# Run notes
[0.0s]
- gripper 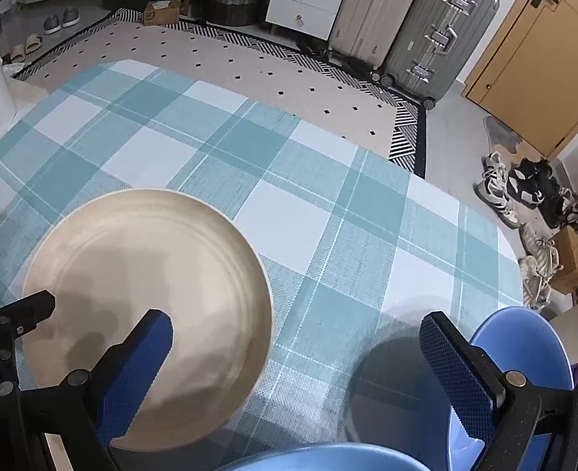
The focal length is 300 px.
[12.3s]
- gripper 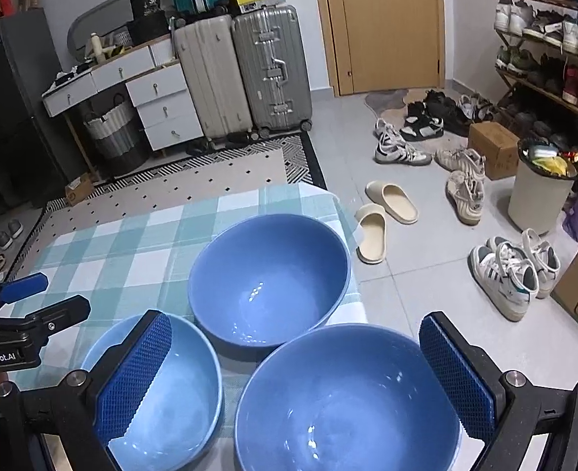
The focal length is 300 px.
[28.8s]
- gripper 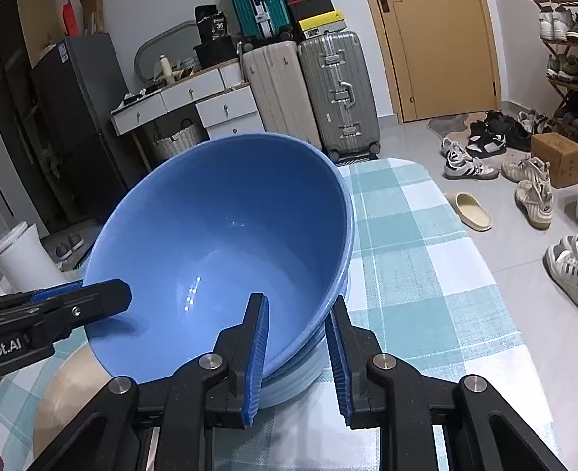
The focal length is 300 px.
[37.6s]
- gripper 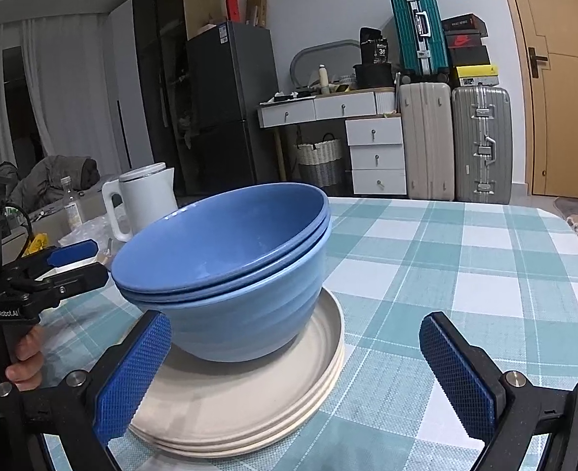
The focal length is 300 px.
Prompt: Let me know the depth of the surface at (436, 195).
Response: About 1846 mm.

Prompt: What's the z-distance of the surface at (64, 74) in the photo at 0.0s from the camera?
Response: About 1050 mm.

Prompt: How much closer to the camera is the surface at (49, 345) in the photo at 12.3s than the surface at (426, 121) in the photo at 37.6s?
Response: 1306 mm.

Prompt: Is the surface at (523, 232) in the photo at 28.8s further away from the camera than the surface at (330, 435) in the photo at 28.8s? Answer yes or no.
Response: Yes.

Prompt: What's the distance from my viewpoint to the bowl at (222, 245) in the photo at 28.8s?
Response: About 241 mm.

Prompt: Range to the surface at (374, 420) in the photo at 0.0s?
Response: About 210 mm.

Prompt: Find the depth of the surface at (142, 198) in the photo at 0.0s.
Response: About 240 mm.

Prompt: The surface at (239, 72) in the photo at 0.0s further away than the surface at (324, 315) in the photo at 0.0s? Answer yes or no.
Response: Yes.

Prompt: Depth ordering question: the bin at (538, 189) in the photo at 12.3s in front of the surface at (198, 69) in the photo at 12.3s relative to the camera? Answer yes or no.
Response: Yes.

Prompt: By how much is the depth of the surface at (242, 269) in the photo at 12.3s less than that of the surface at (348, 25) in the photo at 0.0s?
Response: 924 mm.

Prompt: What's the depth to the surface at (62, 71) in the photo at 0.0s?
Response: About 1057 mm.

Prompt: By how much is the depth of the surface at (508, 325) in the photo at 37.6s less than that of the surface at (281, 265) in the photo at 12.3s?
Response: 189 mm.

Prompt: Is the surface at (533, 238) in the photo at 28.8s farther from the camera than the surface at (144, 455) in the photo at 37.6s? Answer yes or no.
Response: Yes.

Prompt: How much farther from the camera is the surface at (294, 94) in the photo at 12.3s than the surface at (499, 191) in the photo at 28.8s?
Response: 573 mm.

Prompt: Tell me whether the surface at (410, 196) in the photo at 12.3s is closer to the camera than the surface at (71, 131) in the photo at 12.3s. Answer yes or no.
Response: Yes.

